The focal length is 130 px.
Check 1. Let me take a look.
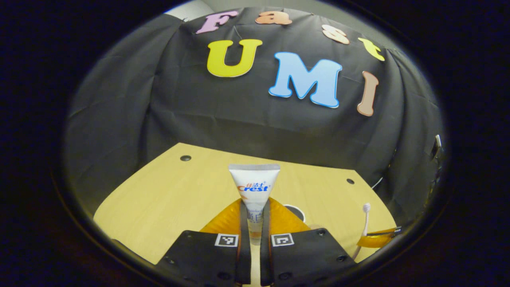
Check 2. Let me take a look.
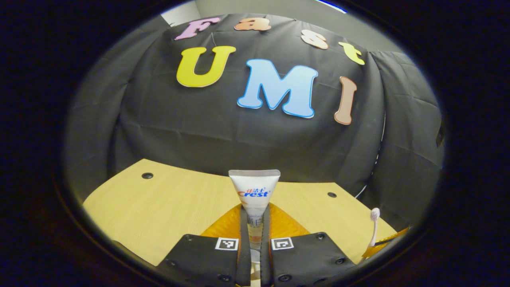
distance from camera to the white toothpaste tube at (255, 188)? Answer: About 101 mm from the camera.
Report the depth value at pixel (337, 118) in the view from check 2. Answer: 551 mm or so.
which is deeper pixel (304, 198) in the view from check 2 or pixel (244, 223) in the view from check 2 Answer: Looks like pixel (304, 198) in the view from check 2.
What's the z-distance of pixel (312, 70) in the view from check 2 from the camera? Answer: I'd say 471 mm.
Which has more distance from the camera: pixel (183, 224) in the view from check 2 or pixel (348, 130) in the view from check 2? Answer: Pixel (348, 130) in the view from check 2, it's more distant.
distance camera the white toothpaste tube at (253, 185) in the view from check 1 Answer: 104 mm, roughly.
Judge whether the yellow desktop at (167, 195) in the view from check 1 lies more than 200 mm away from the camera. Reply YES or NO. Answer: YES.
